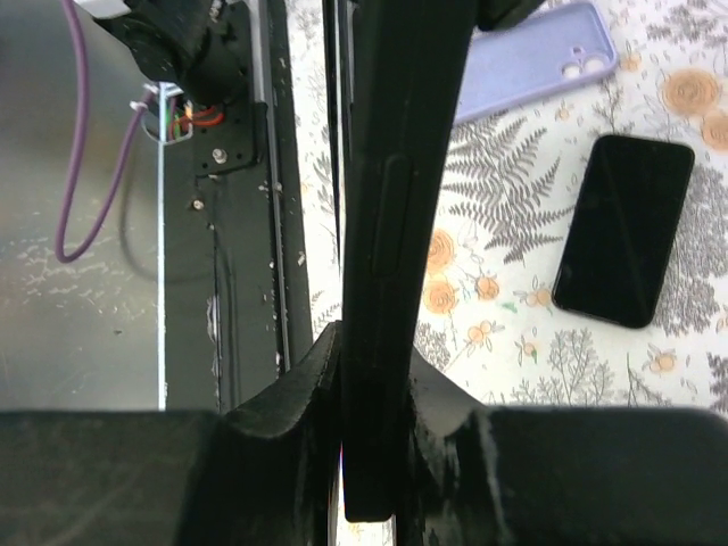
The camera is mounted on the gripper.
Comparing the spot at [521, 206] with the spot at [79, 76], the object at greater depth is the spot at [79, 76].
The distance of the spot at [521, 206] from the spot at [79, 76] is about 0.54 metres.
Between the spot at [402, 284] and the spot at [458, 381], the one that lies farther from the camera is the spot at [458, 381].
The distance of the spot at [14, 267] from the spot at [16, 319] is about 0.06 metres.
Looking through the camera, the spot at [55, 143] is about 0.53 metres away.
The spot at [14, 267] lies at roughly 0.51 metres from the camera.
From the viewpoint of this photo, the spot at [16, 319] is 0.49 metres away.
